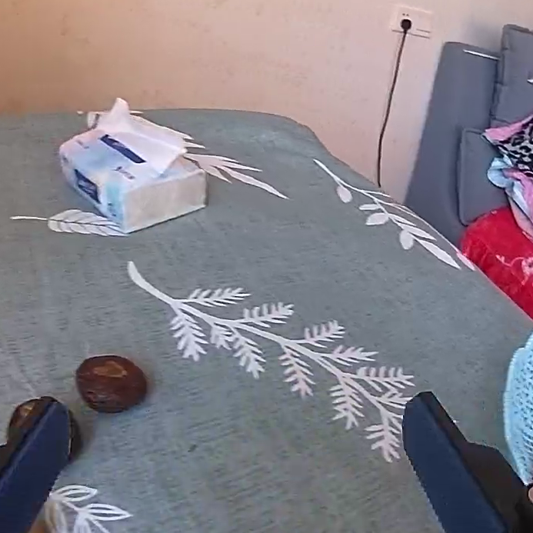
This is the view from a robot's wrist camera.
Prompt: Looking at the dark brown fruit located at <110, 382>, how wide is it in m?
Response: 0.041 meters

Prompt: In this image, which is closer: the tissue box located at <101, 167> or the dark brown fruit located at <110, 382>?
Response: the dark brown fruit

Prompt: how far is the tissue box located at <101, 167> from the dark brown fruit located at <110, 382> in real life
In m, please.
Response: 0.224 meters

